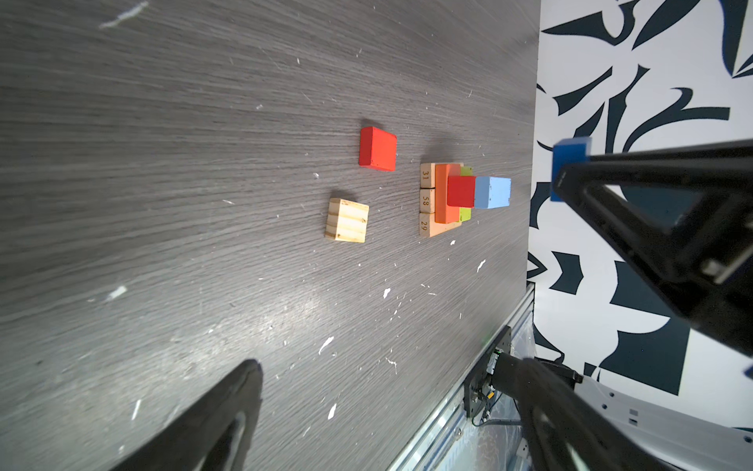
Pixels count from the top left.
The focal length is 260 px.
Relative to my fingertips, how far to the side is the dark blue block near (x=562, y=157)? Right by 0.095 m
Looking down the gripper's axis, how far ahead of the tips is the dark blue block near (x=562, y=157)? 0.077 m
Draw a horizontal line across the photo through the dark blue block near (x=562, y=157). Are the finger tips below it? Yes
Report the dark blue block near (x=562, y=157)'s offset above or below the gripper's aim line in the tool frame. Up by 0.055 m
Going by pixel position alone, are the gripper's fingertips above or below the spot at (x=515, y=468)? Above
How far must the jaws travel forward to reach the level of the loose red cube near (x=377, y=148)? 0.157 m
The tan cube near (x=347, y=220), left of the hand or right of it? Left
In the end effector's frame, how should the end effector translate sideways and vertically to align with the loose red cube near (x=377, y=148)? Left by 0.003 m, up by 0.043 m
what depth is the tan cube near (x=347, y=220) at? 0.201 m
